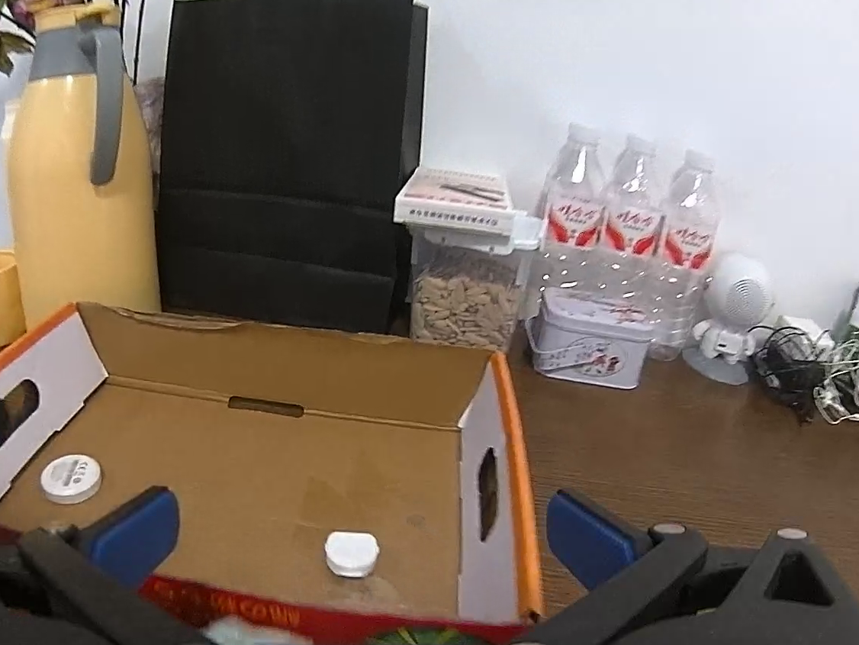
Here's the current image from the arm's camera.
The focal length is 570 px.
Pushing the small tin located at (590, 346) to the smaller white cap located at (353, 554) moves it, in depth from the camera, closer
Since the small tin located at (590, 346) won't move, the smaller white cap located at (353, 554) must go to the right in the image to meet it.
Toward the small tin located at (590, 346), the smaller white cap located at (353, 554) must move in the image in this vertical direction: up.
